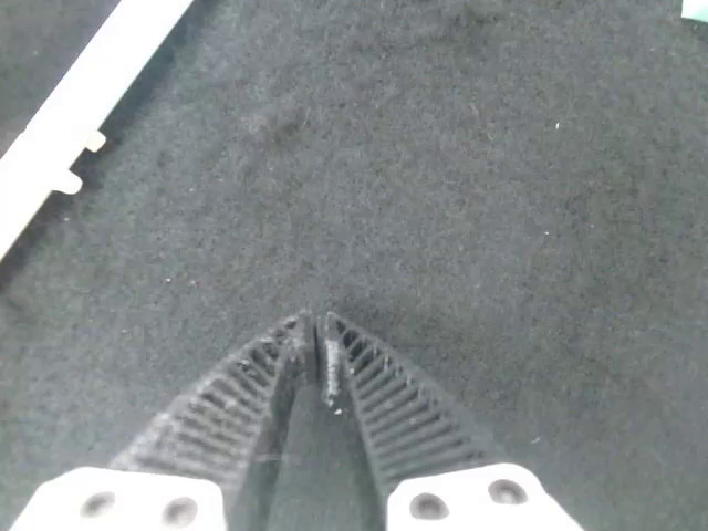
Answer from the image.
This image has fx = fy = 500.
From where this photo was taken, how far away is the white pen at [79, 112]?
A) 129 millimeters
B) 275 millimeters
A
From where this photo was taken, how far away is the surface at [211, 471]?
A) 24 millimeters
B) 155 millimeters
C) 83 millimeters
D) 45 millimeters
C
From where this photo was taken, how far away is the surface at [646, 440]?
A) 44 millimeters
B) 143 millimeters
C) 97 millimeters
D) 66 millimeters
B
